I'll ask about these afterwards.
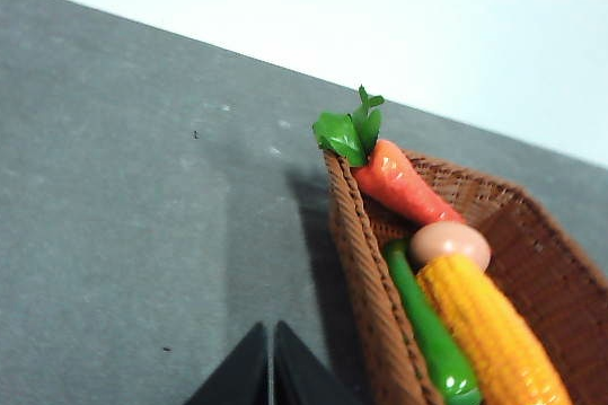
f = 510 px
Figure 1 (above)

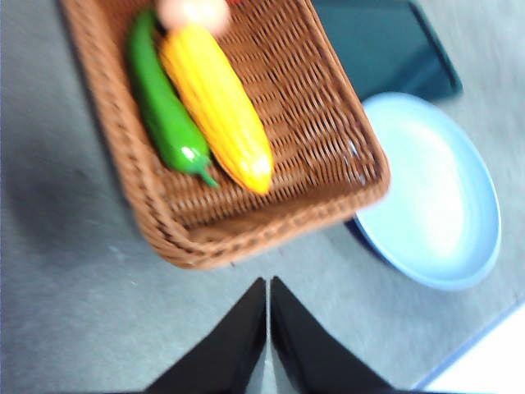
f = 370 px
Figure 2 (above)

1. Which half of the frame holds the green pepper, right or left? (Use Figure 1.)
right
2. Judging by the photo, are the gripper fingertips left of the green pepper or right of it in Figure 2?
right
